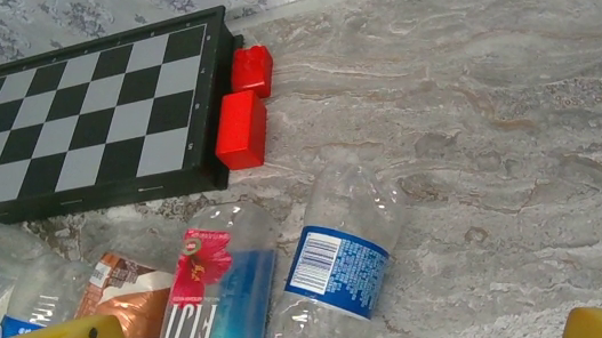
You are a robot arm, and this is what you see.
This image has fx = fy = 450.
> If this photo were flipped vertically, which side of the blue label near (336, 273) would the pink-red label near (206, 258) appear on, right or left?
Left
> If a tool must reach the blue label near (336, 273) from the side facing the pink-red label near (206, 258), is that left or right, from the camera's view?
Left
